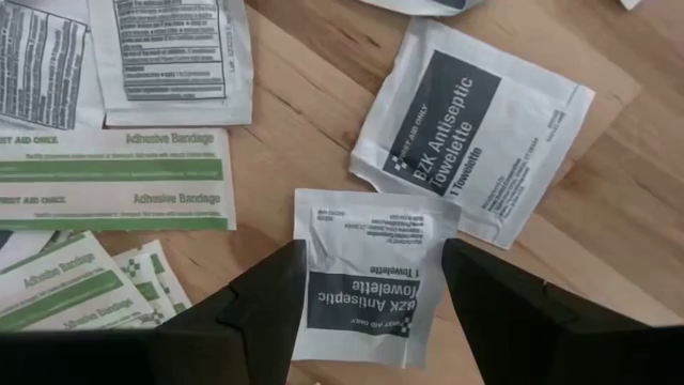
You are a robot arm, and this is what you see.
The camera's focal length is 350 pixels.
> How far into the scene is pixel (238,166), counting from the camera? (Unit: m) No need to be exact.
0.11 meters
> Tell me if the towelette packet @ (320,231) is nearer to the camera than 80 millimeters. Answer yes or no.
No
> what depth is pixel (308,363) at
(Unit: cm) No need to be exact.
12 centimeters
